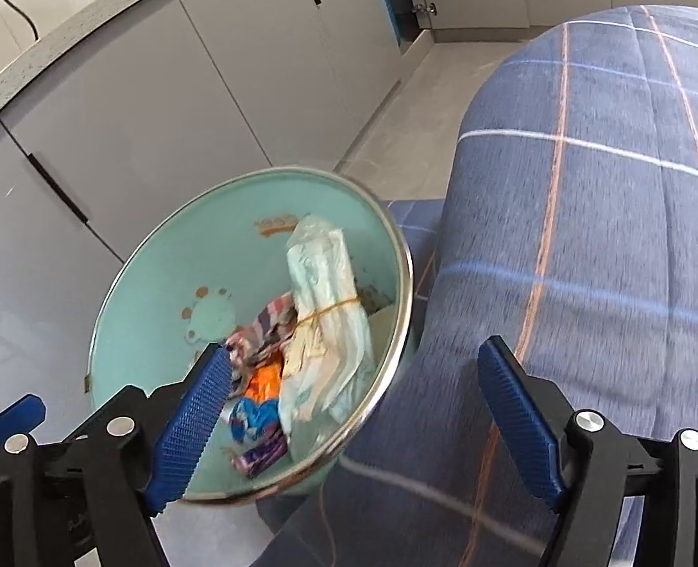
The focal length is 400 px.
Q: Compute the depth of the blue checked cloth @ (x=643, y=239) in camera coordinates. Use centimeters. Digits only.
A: 13.2
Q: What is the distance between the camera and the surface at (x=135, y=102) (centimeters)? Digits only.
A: 54.8
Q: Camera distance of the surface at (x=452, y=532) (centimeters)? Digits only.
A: 12.1
